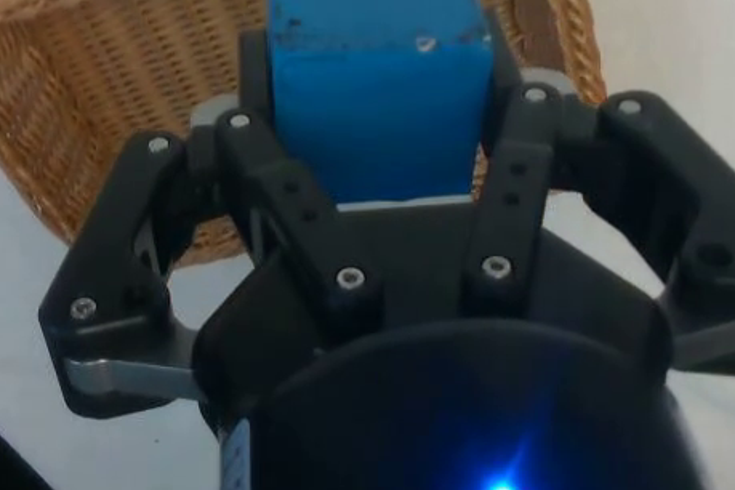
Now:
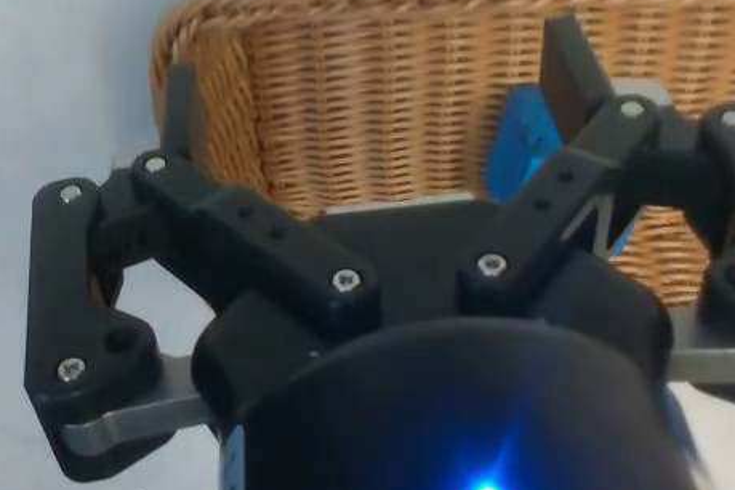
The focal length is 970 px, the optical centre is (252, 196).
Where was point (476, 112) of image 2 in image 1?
[239, 60]
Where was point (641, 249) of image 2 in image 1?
hidden
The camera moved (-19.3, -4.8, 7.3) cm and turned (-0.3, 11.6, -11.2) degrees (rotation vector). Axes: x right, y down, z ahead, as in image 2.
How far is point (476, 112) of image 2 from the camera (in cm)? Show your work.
In image 1: (239, 60)
Lens distortion: small
With the camera's turn undone = (239, 60) rotated by (0.3, -11.6, 11.2) degrees = (69, 33)
Disparity in x = 69 - 476 = -407 px
Pixels from centre = 69 - 252 = -183 px
Depth = (focal length × move right - pixels from centre × move ahead) / disparity = (970 × (-19.3) - (-183) × 7.3) / (-407) = (-18721 - (-1335.9)) / (-407) = -17385.1 / (-407) = 42.7 cm
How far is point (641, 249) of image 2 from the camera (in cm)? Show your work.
In image 1: hidden, so can't triangulate
Depth by eye ≈ 46.5 cm
